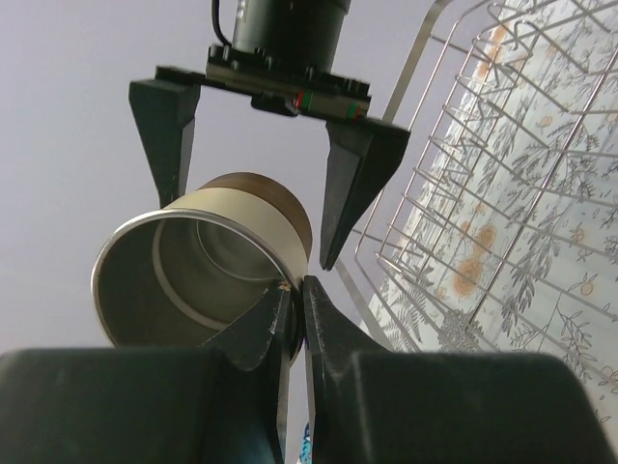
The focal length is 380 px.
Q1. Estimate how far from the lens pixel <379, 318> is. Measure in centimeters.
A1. It's roughly 53 cm from the lens.

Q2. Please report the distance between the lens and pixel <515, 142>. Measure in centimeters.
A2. About 38 cm.

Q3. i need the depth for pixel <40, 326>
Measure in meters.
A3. It's roughly 0.55 m from the lens.

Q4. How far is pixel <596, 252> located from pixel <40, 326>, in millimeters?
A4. They're about 663 mm apart.

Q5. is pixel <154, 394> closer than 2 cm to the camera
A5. No.

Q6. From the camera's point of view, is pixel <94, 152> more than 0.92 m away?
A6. No.

